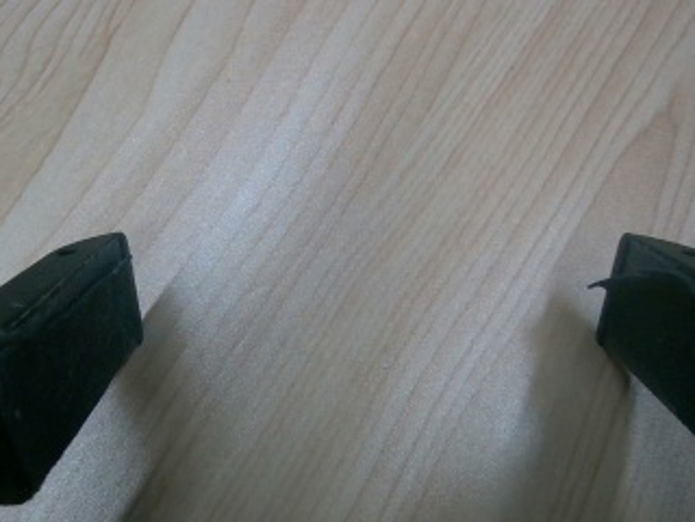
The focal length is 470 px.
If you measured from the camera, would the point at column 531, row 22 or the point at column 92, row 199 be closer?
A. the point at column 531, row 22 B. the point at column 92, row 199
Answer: B
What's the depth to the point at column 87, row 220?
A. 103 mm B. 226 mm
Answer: A
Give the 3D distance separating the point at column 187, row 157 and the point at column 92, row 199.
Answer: 23 mm
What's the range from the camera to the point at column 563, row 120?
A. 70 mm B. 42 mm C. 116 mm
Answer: C
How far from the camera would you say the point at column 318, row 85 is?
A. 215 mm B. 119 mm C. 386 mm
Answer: B
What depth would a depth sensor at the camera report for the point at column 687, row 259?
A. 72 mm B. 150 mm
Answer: A
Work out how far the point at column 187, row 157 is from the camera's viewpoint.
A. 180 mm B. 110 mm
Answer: B
